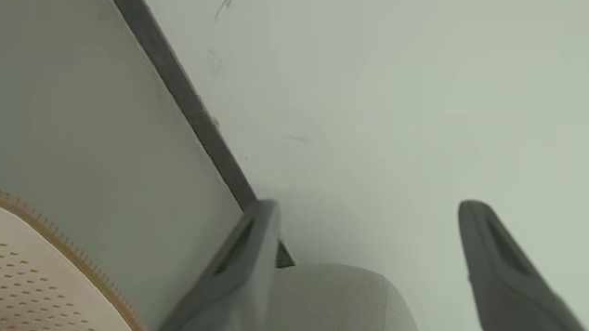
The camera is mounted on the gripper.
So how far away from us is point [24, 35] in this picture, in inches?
26
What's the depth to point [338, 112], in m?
0.81
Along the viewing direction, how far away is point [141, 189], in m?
0.82
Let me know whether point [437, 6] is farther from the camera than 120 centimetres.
Nope.
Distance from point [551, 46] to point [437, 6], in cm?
20
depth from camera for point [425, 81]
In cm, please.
75
